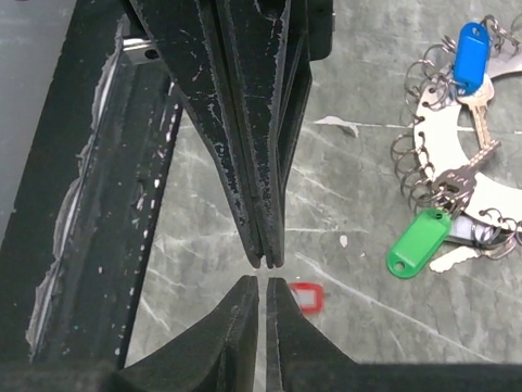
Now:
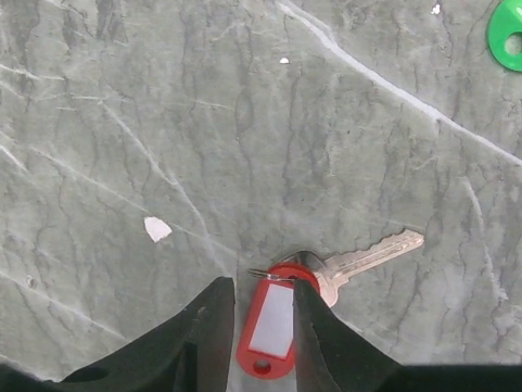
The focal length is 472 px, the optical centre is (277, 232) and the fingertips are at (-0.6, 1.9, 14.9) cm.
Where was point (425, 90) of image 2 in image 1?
[363, 288]
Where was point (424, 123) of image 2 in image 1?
[365, 303]
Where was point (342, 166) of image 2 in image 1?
[326, 326]
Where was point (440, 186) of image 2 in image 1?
[377, 335]
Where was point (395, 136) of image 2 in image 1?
[351, 310]
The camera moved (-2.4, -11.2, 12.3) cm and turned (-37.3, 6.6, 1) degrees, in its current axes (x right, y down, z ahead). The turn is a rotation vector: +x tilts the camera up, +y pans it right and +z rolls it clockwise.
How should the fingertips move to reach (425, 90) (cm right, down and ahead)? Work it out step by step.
Match in image 1: (363, 288)
Lens distortion: small
Corrected for the turn = (363, 288) rotated by (37.3, -6.6, -1) degrees = (313, -46)
Disparity in y = -46 - 90 = -136 px
Pixels from centre = -46 - 232 = -278 px
Depth = (focal length · move down - pixels from centre · move ahead) / disparity = (472 · (-11.2) - (-278) · 12.3) / (-136) = (-5286.4 - (-3419.4)) / (-136) = -1867 / (-136) = 13.7 cm
Right of the camera = (x - centre x) · depth / focal length = (425 - 277) · 13.7 / 472 = 4.3 cm
Down from the camera = (y - centre y) · depth / focal length = (90 - 232) · 13.7 / 472 = -4.1 cm
Offset = (right, down, depth) - fingertips = (4.3, -4.1, 13.7) - (-0.6, 1.9, 14.9) = (4.9, -6.0, -1.2) cm
Between the fingers? no
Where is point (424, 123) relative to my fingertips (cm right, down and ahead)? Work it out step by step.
Match in image 1: (365, 303)
Lens distortion: small
Corrected for the turn = (365, 303) rotated by (37.3, -6.6, -1) degrees = (314, -27)
Disparity in y = -27 - 123 = -150 px
Pixels from centre = -27 - 232 = -259 px
Depth = (focal length · move down - pixels from centre · move ahead) / disparity = (472 · (-11.2) - (-259) · 12.3) / (-150) = (-5286.4 - (-3185.7)) / (-150) = -2100.7 / (-150) = 14.0 cm
Right of the camera = (x - centre x) · depth / focal length = (424 - 277) · 14.0 / 472 = 4.4 cm
Down from the camera = (y - centre y) · depth / focal length = (123 - 232) · 14.0 / 472 = -3.2 cm
Offset = (right, down, depth) - fingertips = (4.4, -3.2, 14.0) - (-0.6, 1.9, 14.9) = (5.0, -5.1, -0.9) cm
Between the fingers? no
